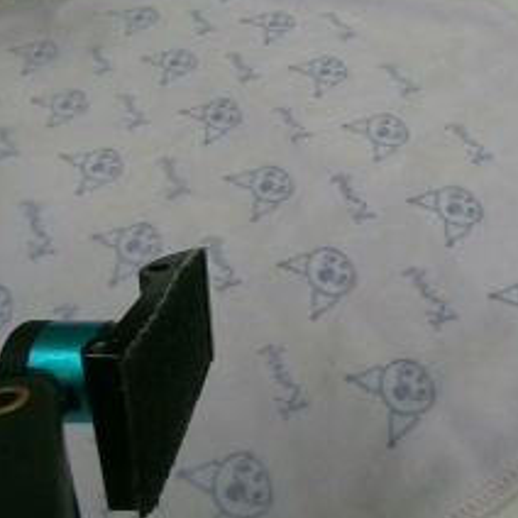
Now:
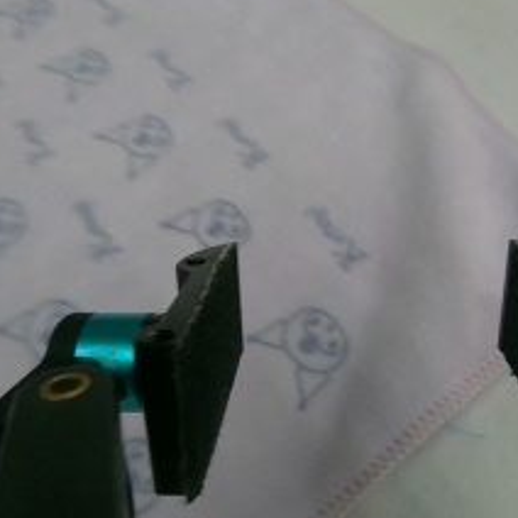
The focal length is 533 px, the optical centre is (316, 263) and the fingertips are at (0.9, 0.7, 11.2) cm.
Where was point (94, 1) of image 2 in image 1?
[328, 17]
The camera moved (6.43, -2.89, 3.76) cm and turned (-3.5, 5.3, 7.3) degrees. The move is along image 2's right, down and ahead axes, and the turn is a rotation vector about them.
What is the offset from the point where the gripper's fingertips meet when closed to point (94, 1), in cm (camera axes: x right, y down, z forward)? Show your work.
Same point in image 1: (328, 17)
Lens distortion: small
Corrected for the turn = (328, 17) rotated by (3.5, -5.3, -7.3) degrees = (244, -21)
Shift in x = 244 - 94 = 150 px
Pixels from centre = 244 - 316 = -72 px
Depth = (focal length · move right - pixels from centre · move ahead) / shift = (533 · 6.43 - (-72) · 3.76) / 150 = (3427.19 - (-270.72)) / 150 = 3697.91 / 150 = 24.7 cm
Right of the camera ≈ -10.4 cm
Down from the camera ≈ -12.3 cm
From the fingertips = (right, down, depth) - fingertips = (-10.4, -12.3, 24.7) - (0.9, 0.7, 11.2) = (-11.3, -13.0, 13.5) cm
Between the fingers? no
